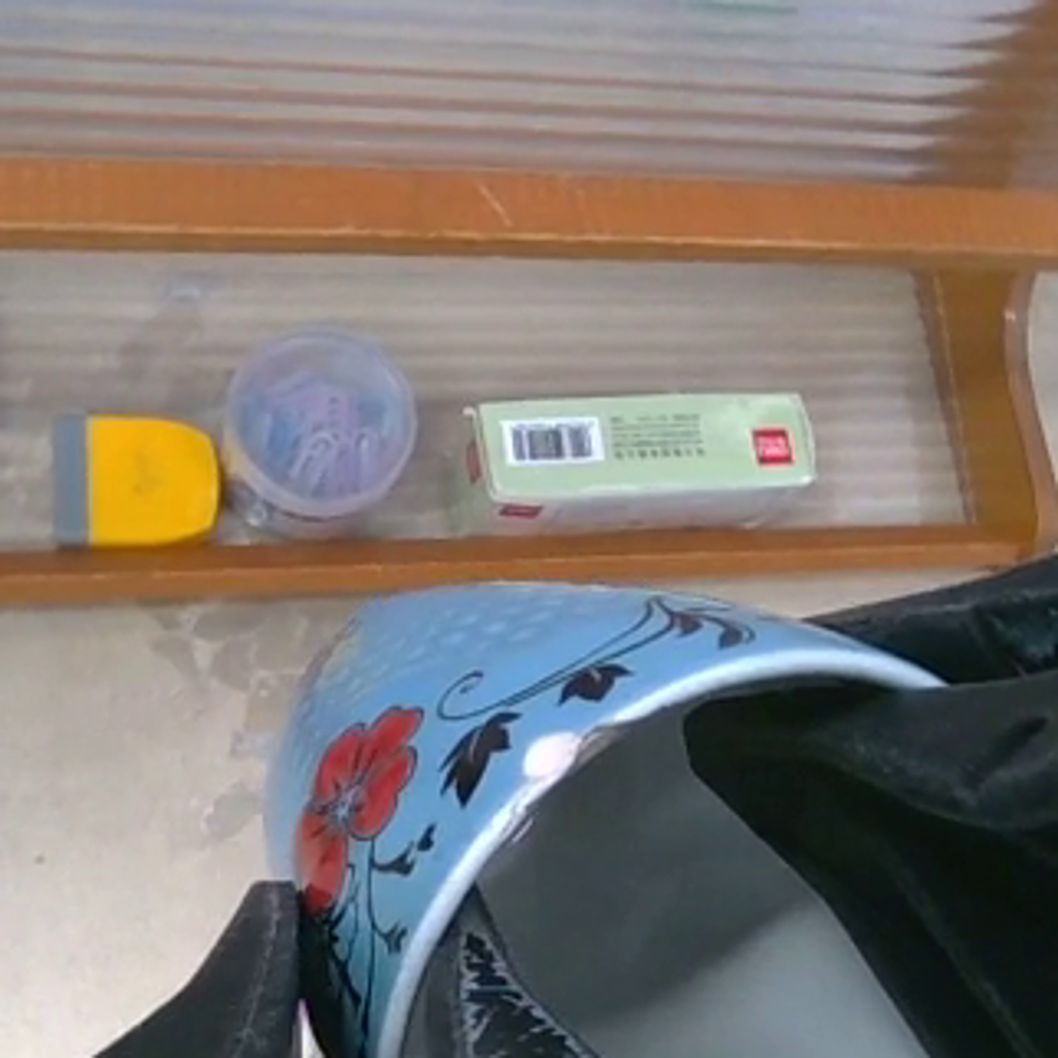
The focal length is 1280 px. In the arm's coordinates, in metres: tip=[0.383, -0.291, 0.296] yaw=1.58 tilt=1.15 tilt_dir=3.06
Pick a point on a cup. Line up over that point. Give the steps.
Cup: at (481, 740)
Going straight down, the gripper lands at: (379, 909)
Error right in the image ≈ 0.005 m
Error up in the image ≈ 0.013 m
Image right, in the arm's axes = (cos(yaw), sin(yaw)) = (cos(1.58), sin(1.58)) = (-0.009, 1.000)
Image up, in the arm's axes = (-sin(yaw), cos(yaw)) = (-1.000, -0.009)
Move = error right · image right + error up · image up = 0.005 · (-0.009, 1.000) + 0.013 · (-1.000, -0.009) = (-0.013, 0.005) m
New position = tip + move = (0.383, -0.291) + (-0.013, 0.005) = (0.370, -0.286) m
Length of the move = √((-0.013)² + 0.005²) = 0.014 m
Lined up to begin with (within 0.02 m)? 0.014 < 0.02, so yes
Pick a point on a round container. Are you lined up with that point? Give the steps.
Round container: at (320, 435)
Going straight down, the gripper lands at: (379, 909)
Error right in the image ≈ 0.013 m, ignoring height (the point only appears left of the landing spot because of the viewpoint)
Error up in the image ≈ 0.188 m
Image right, in the arm's axes = (cos(yaw), sin(yaw)) = (cos(1.58), sin(1.58)) = (-0.009, 1.000)
Image up, in the arm's axes = (-sin(yaw), cos(yaw)) = (-1.000, -0.009)
Move = error right · image right + error up · image up = 0.013 · (-0.009, 1.000) + 0.188 · (-1.000, -0.009) = (-0.188, 0.011) m
New position = tip + move = (0.383, -0.291) + (-0.188, 0.011) = (0.195, -0.280) m
Length of the move = √((-0.188)² + 0.011²) = 0.188 m
Lined up (within 0.02 m)? 0.188 ≥ 0.02, so no
